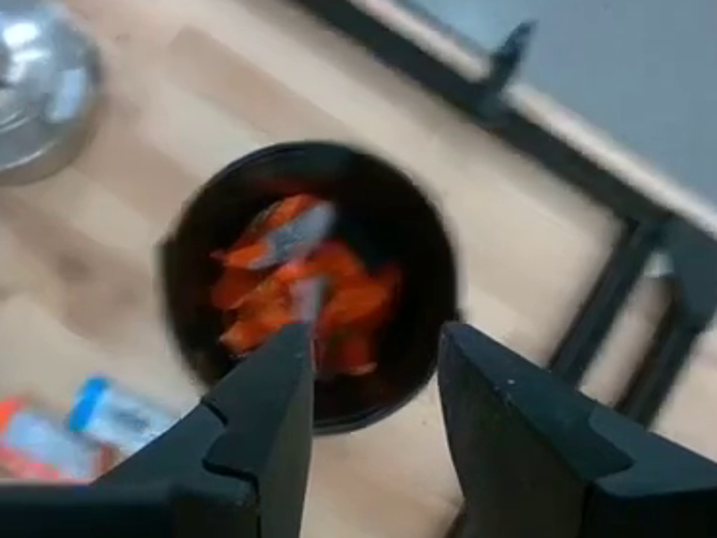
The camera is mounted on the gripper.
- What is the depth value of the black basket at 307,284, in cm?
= 35.6
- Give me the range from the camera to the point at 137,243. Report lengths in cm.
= 41.3
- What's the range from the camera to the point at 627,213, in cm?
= 43.7
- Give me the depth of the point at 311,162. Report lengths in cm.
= 33.1
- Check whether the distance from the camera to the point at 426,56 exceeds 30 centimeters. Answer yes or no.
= yes
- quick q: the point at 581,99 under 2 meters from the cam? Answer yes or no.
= yes
